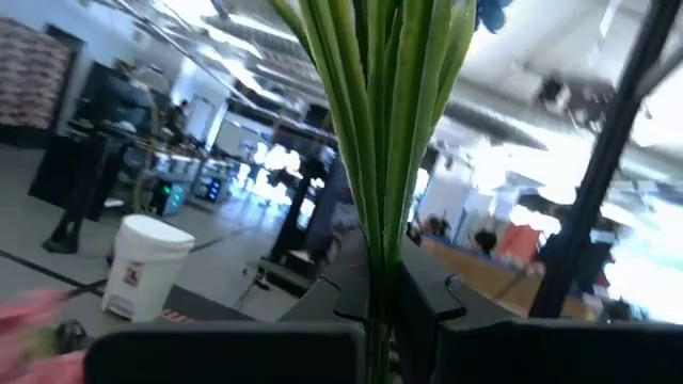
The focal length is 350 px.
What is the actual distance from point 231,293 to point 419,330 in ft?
10.67

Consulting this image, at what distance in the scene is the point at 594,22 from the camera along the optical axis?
281.6 centimetres

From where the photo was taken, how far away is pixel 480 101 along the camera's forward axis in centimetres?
409.6

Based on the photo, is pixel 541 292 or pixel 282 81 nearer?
pixel 541 292

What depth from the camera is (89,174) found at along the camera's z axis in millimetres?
2775

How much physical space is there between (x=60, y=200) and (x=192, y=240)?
221.7 centimetres

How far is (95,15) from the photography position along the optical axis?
4.79 metres

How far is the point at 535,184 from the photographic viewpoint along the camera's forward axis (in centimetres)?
441.9

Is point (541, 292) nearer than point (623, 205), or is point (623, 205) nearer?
point (541, 292)

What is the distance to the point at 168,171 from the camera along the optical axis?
180.26 inches

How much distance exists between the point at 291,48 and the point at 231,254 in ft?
8.95

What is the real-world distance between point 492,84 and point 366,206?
448.4 centimetres

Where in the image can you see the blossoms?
[493,13]

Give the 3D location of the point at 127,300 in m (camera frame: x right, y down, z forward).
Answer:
(-1.346, 0.652, 2.130)

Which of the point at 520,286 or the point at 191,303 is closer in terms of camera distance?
the point at 520,286

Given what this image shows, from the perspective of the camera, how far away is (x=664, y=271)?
367.8 cm

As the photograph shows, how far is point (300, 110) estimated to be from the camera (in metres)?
5.05

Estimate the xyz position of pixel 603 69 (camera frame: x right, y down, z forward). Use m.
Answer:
(2.431, -1.178, 3.204)
